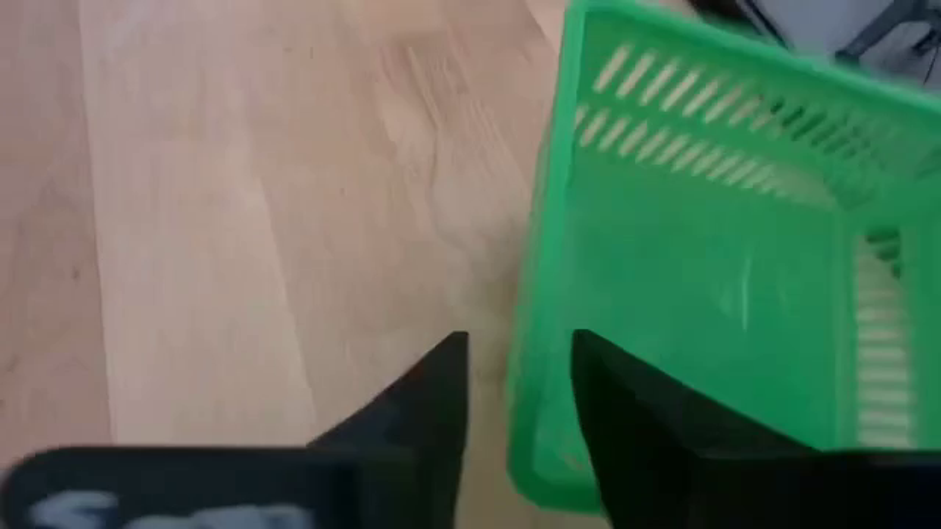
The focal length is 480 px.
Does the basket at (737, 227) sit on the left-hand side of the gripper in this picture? nope
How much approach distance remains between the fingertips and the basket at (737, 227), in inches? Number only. 2.7
